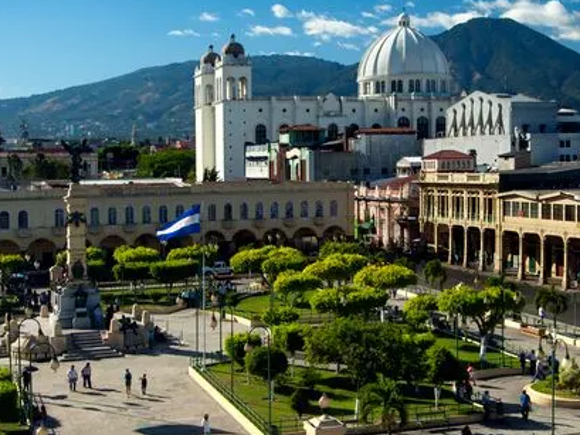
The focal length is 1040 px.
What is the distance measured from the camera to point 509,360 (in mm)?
41027

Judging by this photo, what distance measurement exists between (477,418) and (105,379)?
15.0 m

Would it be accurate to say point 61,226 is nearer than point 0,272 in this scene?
No

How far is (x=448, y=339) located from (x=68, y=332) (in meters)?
17.0

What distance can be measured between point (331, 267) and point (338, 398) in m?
20.1

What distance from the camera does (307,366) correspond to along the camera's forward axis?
40.3 metres

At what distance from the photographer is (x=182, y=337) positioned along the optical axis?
160 feet

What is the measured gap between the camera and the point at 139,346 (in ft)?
150

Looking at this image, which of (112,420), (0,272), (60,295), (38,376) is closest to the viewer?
(112,420)

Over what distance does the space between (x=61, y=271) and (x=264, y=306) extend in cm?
1102

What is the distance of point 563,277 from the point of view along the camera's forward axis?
215ft

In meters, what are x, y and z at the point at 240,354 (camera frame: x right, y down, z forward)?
(-1.85, 5.14, 38.71)

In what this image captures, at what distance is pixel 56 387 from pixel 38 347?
18.9 feet

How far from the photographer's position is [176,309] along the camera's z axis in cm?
5817

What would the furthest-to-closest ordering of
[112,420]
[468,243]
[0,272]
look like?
[468,243], [0,272], [112,420]

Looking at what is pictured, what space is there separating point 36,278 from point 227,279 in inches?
510

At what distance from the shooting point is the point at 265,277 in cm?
6299

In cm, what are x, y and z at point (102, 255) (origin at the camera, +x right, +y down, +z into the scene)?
(-1248, 256, 6960)

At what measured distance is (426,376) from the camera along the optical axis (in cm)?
3288

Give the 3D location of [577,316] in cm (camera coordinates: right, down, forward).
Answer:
(1519, 524, 5406)

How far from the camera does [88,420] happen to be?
3288 centimetres

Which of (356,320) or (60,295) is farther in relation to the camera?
(60,295)
